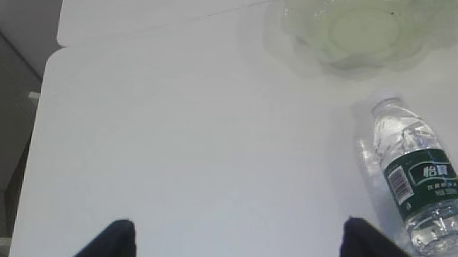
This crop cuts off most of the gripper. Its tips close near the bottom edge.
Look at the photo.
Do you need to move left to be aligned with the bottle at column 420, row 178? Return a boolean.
False
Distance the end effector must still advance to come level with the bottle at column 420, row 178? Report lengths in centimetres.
25.4 cm
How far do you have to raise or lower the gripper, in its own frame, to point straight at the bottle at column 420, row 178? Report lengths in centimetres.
Down: 10.5 cm
